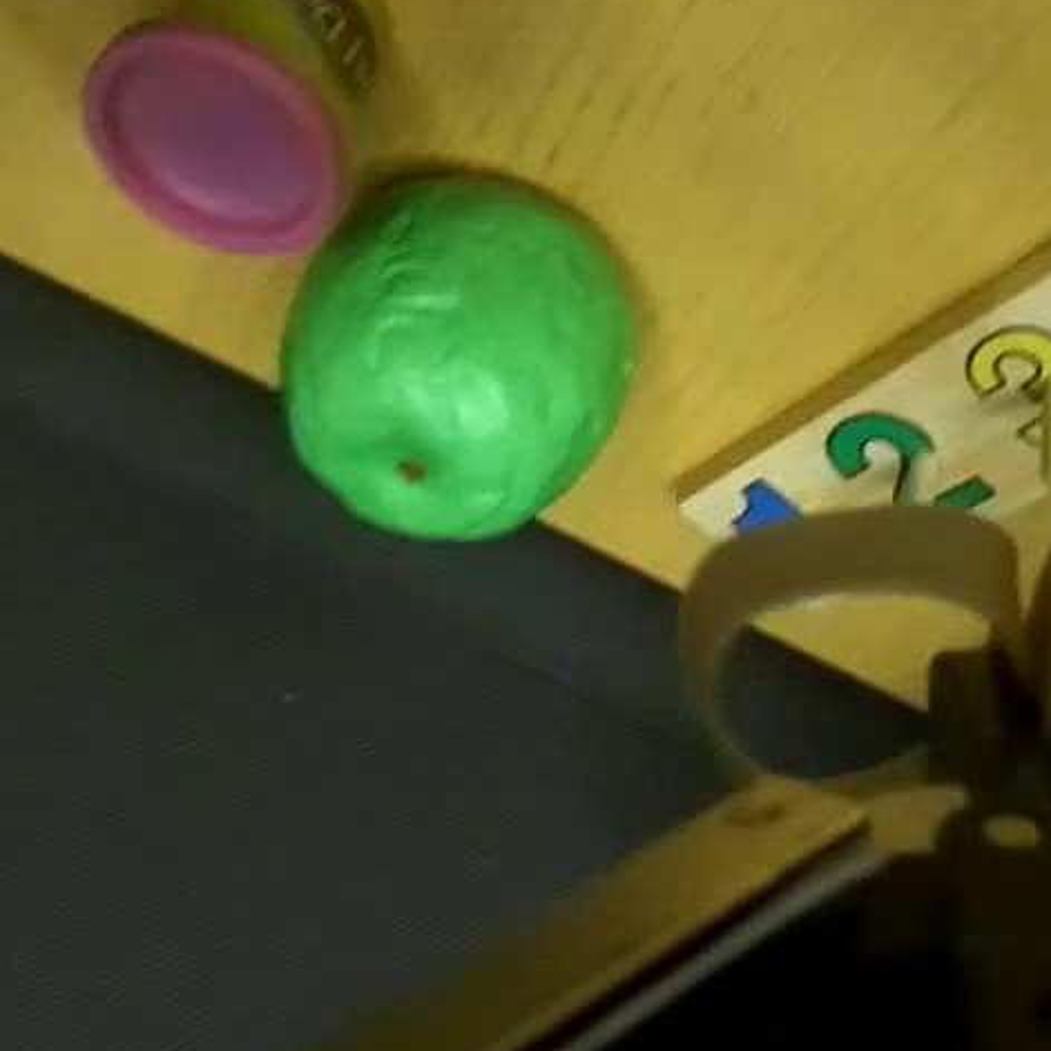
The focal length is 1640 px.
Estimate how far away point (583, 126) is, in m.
0.36
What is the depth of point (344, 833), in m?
0.44
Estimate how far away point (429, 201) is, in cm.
34.8
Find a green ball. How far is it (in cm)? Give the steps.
Pixel: (456, 331)
Edges: (398, 532), (514, 183)
Apparent size = √((514 - 398)² + (532 - 183)²) = 368 px
True size ≈ 8.1 cm
Depth = focal length × true size / apparent size = 1640 × 8.1 / 368 = 36.1 cm
